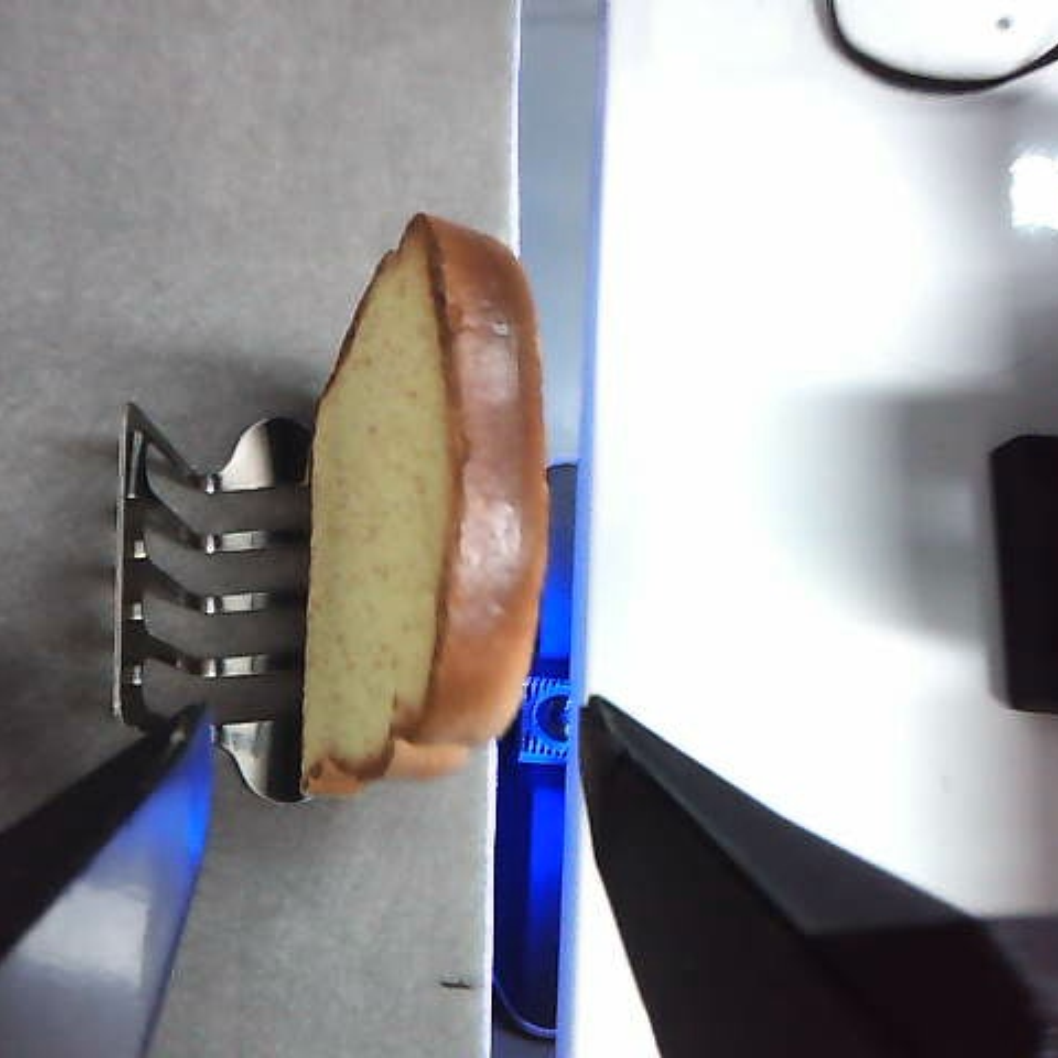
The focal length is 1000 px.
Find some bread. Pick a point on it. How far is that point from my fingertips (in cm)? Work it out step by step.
Where the fingertips would meet: pixel (406, 771), depth: about 12.3 cm
Bread: pixel (428, 441), depth: about 17.6 cm
Forward = object depth - fingertip depth = 17.6 - 12.3 = 5.3 cm
Right of the fingertips: about 0.4 cm
Down from the fingertips: about -4.5 cm
Distance = sqrt(forward^2 + right^2 + down^2) = sqrt(5.3^2 + 0.4^2 + (-4.5)^2) = 7.0 cm
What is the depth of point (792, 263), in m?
0.334
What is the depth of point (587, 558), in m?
0.305
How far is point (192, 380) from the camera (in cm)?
31.6
